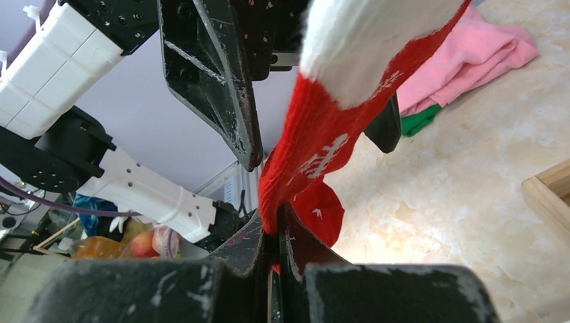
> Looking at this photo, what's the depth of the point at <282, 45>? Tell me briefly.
7.2 inches, roughly.
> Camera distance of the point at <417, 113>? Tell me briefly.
Depth: 20.0 inches.
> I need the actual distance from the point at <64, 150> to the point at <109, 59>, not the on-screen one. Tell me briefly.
About 6.5 inches, straight-line.
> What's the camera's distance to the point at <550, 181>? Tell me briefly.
12.1 inches or so.
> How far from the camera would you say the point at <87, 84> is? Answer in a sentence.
That's 10.8 inches.
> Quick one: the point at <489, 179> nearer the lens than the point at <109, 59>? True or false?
false
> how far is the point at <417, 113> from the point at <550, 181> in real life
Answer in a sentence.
I get 9.1 inches.
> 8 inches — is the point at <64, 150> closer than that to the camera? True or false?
false
